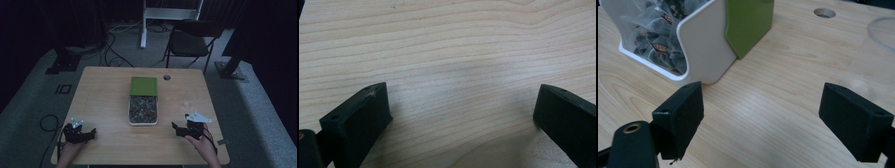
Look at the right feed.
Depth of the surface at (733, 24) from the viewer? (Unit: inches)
I'd say 8.0 inches.
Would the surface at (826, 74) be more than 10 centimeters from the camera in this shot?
Yes.
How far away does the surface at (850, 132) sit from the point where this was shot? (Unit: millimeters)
Roughly 72 millimeters from the viewpoint.
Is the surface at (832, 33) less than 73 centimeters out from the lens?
Yes.
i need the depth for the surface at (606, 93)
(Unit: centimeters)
I'd say 23.2 centimeters.
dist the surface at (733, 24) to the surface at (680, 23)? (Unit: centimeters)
They're about 8.4 centimeters apart.
